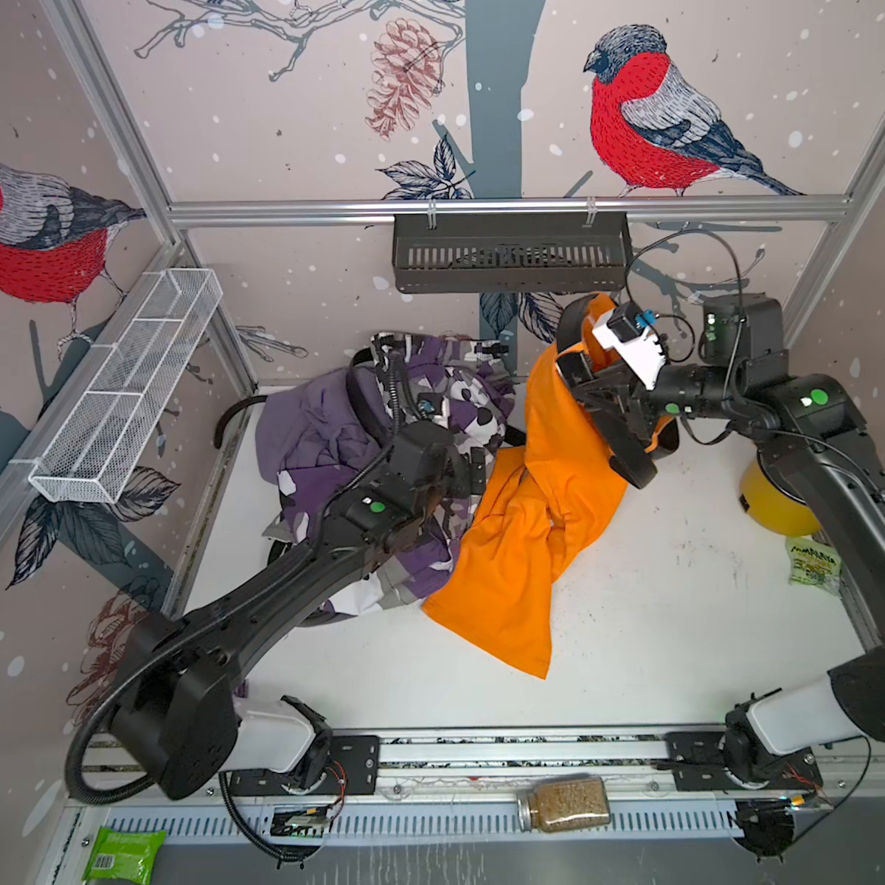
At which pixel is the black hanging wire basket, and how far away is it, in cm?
(434, 253), 95.9 cm
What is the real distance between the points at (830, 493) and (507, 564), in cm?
54.8
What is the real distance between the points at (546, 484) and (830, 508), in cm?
55.5
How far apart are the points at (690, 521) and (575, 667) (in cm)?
35.6
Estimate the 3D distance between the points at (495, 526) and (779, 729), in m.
0.495
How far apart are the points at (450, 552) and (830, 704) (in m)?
0.544
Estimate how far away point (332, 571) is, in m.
0.517
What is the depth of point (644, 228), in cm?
100.7
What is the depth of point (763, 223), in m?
0.988
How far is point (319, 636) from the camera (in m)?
0.867
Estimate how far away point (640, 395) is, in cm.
57.6
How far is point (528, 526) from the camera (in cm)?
94.0
